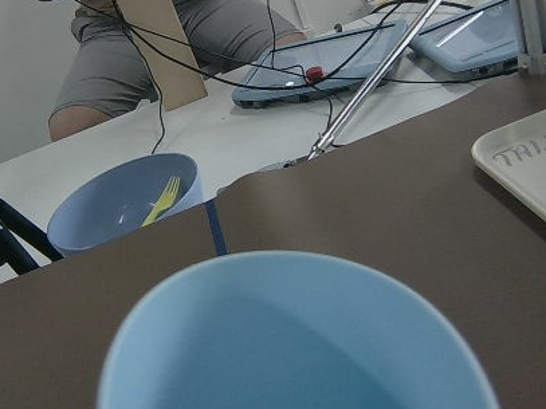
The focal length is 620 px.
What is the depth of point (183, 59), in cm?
121.2
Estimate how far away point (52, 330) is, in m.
0.559
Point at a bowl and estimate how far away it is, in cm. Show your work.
Position in the image: (112, 204)
Opposite edges: (48, 230), (198, 168)
Apparent size = sqrt((198 - 48)**2 + (230 - 168)**2) = 162 px
Physical size ~ 19.5 cm
Distance from the camera = focal length * physical size / apparent size = 620 * 19.5 / 162 = 74.6 cm
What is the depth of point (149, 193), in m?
0.834
